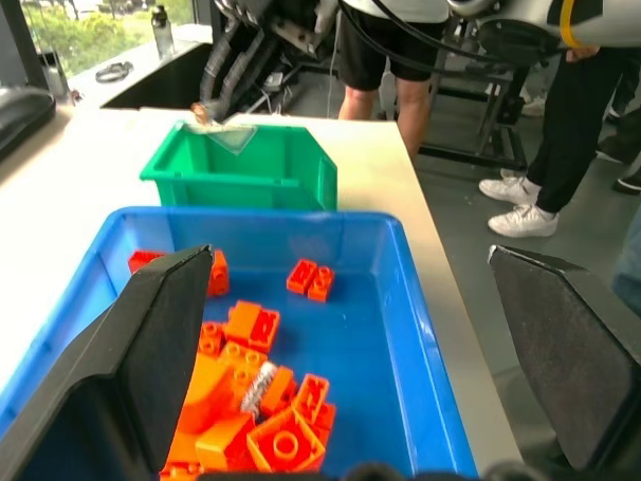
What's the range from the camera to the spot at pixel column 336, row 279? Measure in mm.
348

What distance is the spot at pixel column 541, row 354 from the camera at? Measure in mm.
78

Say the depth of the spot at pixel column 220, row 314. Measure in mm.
310

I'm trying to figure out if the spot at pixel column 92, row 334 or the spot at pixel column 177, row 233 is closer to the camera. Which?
spot at pixel column 92, row 334

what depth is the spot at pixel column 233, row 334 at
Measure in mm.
280

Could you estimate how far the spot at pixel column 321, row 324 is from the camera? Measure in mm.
311

